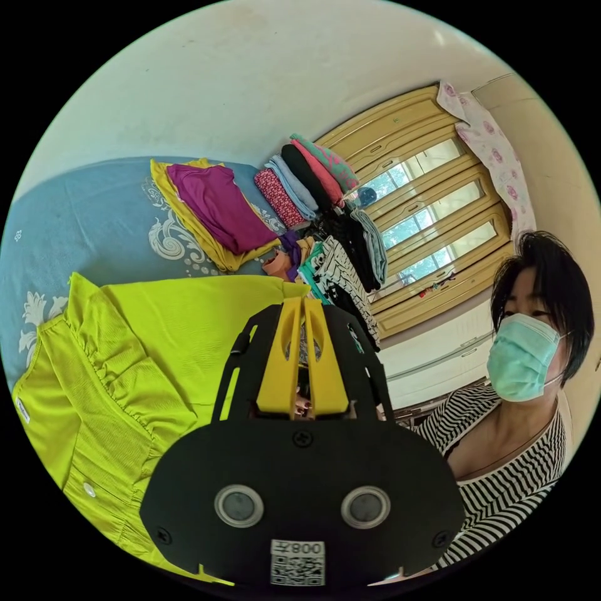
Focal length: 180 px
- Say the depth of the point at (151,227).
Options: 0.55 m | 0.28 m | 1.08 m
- 0.28 m
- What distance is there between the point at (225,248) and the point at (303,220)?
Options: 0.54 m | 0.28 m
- 0.54 m
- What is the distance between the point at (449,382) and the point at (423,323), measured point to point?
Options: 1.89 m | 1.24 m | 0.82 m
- 1.24 m
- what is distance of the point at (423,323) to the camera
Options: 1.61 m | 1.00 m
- 1.61 m
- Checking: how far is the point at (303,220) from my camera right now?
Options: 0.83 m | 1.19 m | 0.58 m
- 0.83 m
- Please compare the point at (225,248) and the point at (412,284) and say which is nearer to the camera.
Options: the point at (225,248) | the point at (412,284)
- the point at (225,248)
